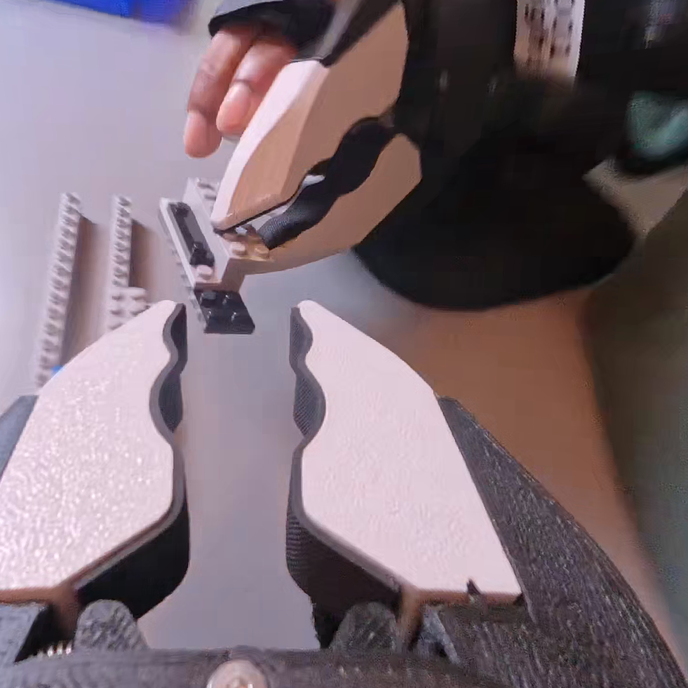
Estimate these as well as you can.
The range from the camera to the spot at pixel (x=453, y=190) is 30.7 centimetres.
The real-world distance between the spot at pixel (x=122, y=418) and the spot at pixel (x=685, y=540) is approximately 20.7 centimetres.
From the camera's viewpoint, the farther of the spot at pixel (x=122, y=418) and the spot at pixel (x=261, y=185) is the spot at pixel (x=261, y=185).
